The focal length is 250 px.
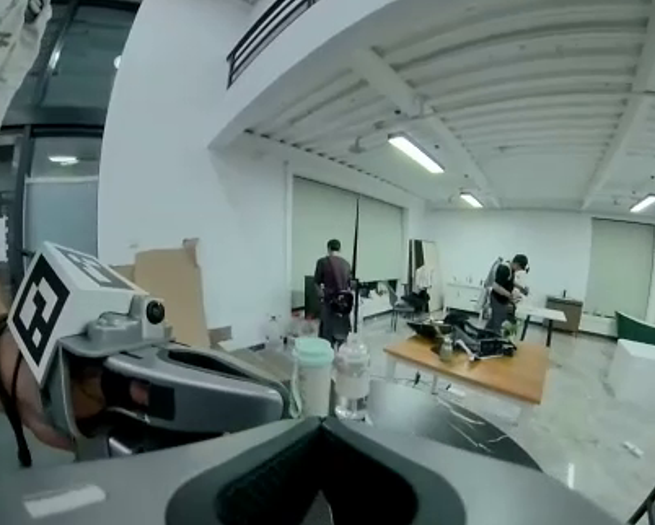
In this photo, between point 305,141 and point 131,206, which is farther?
point 305,141

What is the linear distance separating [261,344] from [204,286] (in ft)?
3.98

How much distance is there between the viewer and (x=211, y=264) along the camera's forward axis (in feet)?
9.62

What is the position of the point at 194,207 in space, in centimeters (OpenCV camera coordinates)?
(-158.6, -68.7, 277.3)

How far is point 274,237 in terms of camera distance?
11.654ft

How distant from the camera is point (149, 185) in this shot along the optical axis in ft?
7.88

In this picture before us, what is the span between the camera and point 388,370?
1628 millimetres

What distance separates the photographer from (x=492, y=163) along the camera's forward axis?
10.912 feet

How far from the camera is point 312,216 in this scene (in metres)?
4.18

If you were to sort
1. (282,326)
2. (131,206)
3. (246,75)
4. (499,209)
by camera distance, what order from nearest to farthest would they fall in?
(246,75) → (131,206) → (282,326) → (499,209)

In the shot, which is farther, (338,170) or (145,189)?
(338,170)

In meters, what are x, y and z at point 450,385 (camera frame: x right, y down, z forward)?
(1.351, 1.307, 2.294)

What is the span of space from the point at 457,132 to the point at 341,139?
1.50m

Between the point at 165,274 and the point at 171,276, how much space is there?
7.6 cm

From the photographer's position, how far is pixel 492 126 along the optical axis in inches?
92.70

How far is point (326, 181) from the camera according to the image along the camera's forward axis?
414.7 centimetres

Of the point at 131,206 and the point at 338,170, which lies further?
the point at 338,170

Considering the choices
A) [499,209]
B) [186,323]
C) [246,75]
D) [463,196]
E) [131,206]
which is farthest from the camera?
[499,209]

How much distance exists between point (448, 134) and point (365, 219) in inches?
105.98

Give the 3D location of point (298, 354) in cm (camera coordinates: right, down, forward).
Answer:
(-5.9, 18.7, 47.8)

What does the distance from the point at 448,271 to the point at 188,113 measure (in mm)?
6366

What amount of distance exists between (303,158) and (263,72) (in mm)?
1992

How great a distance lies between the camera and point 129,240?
2.29 metres
